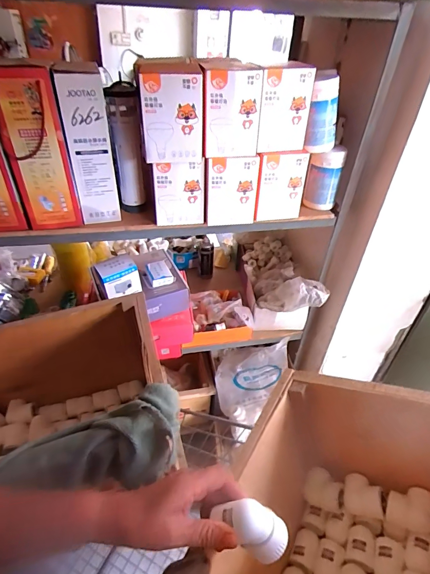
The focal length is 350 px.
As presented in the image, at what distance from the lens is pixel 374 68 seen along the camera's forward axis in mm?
945

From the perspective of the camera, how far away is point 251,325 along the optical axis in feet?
3.942

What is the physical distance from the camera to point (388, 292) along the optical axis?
1.176 meters

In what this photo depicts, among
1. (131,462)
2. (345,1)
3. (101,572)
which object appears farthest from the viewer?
(101,572)

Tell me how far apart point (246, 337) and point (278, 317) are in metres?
0.135

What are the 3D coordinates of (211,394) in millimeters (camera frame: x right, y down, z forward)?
(-15, 407, 1324)

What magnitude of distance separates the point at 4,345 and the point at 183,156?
0.532 meters

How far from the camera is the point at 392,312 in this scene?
1.208 metres

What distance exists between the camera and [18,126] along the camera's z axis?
72.3cm

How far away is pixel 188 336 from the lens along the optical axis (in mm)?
1111

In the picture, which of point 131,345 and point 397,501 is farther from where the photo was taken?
point 131,345

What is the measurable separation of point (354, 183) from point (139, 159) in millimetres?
583

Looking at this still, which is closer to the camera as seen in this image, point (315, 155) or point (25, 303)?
point (315, 155)

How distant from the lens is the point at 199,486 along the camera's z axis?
1.092ft

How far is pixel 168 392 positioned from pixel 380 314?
38.34 inches

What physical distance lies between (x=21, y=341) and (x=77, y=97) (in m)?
0.504

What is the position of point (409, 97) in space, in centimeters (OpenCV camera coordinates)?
(43.9, -42.9, 79.1)

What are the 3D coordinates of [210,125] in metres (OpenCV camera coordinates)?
(-0.009, -0.348, 0.752)

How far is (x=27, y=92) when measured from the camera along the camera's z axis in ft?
2.250

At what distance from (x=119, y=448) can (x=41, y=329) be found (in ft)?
1.148

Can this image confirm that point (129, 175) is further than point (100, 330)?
Yes

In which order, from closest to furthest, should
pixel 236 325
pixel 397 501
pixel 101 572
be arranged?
pixel 397 501 < pixel 101 572 < pixel 236 325

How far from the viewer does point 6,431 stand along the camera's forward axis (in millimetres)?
705
